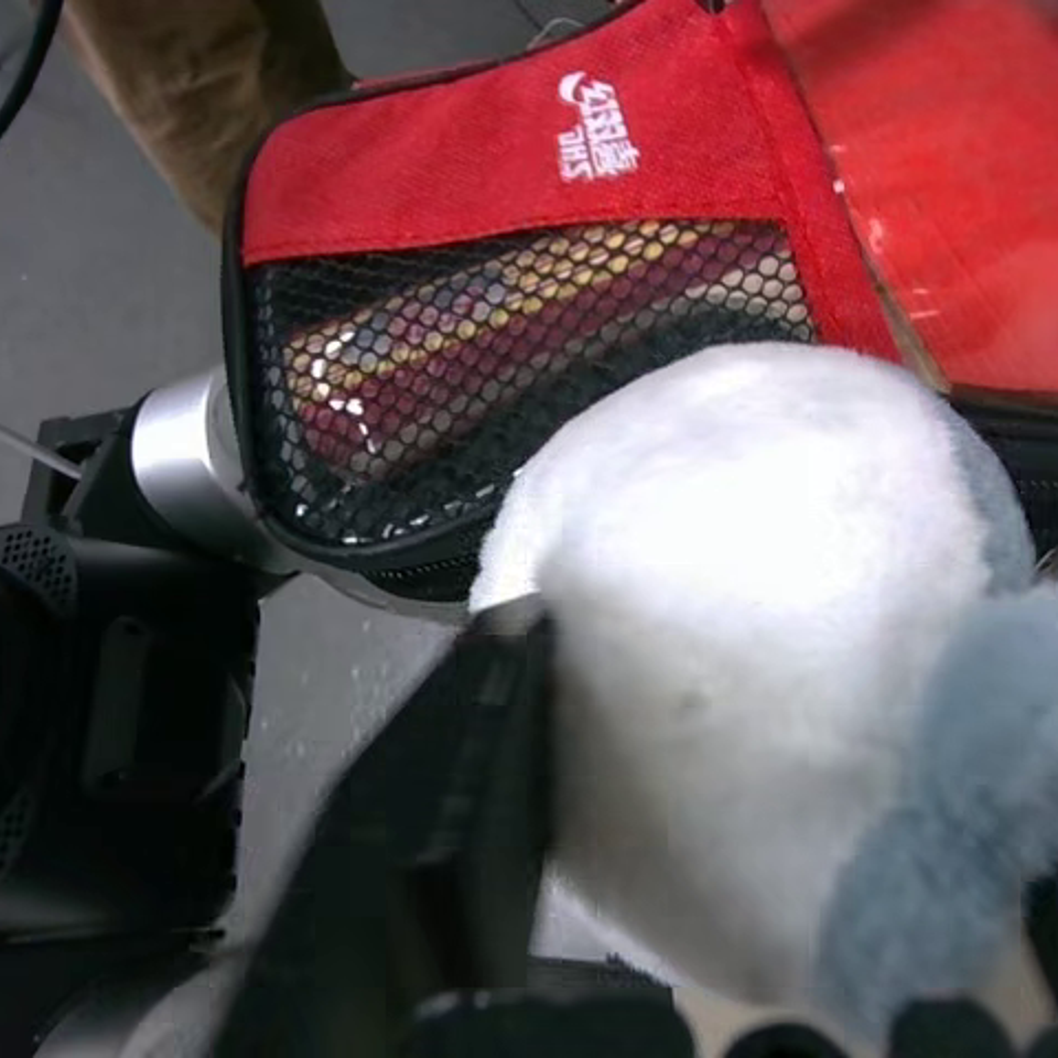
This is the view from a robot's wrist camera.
Input: Grasp planning: width of the grey-white plush charm?
Output: approximately 0.060 metres
